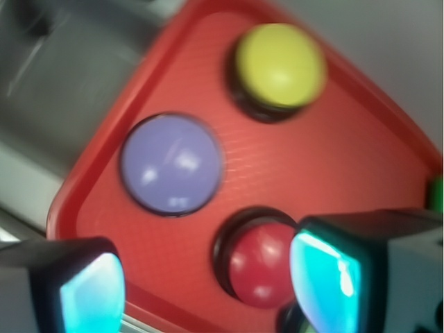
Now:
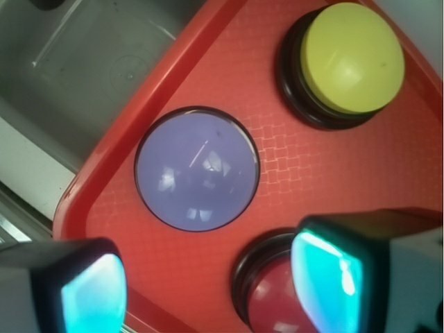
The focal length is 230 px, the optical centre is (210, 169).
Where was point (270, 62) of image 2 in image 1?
[222, 73]
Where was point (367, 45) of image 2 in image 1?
[293, 54]
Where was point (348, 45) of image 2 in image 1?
[278, 56]
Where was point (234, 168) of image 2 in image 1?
[201, 160]
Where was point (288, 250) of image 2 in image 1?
[253, 221]
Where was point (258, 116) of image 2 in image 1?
[217, 117]
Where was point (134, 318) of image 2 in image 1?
[132, 306]
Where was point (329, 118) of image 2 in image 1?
[272, 113]
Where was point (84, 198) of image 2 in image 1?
[74, 202]
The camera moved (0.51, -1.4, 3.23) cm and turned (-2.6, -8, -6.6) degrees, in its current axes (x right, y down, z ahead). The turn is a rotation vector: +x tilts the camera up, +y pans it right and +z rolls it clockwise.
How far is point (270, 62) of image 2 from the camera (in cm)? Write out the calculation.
In image 1: (222, 73)
Lens distortion: small
With the camera's turn undone = (222, 73) rotated by (2.6, 8, 6.6) degrees = (267, 62)
Disparity in x = 267 - 270 = -3 px, too small to triangulate
Estimated depth ≈ 16.0 cm
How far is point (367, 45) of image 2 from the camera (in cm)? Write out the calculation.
In image 1: (293, 54)
Lens distortion: too large to triangulate
Estimated depth ≈ 12.5 cm
